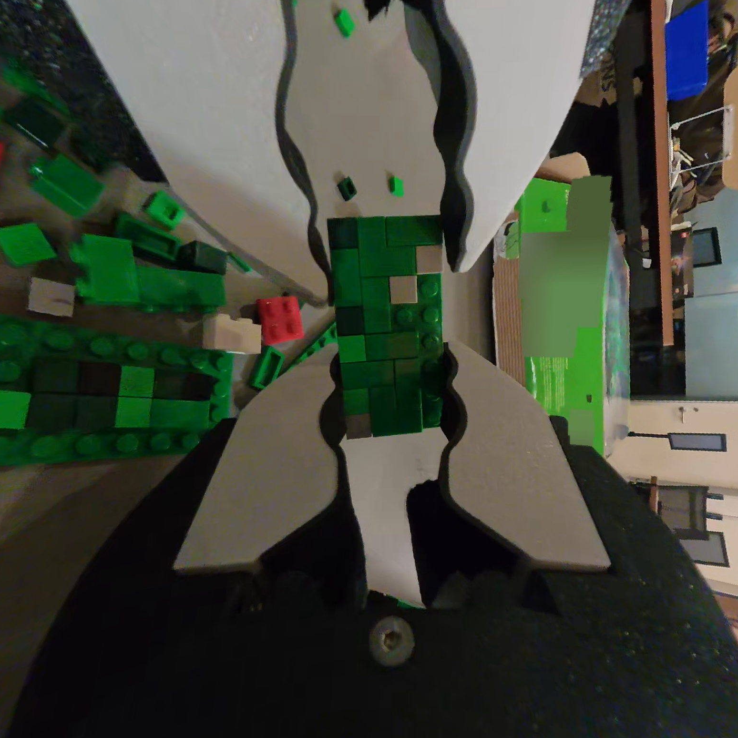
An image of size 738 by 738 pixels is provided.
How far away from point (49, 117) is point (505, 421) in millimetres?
129

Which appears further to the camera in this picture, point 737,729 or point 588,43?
point 588,43

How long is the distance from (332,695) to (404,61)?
27.8 cm

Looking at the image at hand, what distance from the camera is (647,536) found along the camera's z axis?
6.2cm

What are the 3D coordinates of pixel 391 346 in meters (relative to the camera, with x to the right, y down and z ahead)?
(0.008, -0.006, 0.114)

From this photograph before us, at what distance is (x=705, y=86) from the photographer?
1139 millimetres

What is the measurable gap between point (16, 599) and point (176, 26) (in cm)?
11.7

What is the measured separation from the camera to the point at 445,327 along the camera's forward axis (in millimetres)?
249

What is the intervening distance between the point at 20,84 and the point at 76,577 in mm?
115

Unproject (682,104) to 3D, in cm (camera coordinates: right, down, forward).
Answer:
(108.8, -90.7, 125.6)

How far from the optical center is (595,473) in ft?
0.244

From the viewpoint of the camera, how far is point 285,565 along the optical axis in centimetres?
6.6

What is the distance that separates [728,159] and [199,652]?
170.5cm

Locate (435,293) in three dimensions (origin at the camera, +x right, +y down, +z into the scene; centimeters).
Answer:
(2.1, -2.2, 11.2)

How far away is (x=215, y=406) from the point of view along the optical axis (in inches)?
4.93

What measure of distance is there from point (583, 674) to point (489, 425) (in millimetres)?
51

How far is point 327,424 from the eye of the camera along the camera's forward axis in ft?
0.318

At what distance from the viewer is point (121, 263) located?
103 mm

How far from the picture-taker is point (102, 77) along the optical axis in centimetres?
5.8
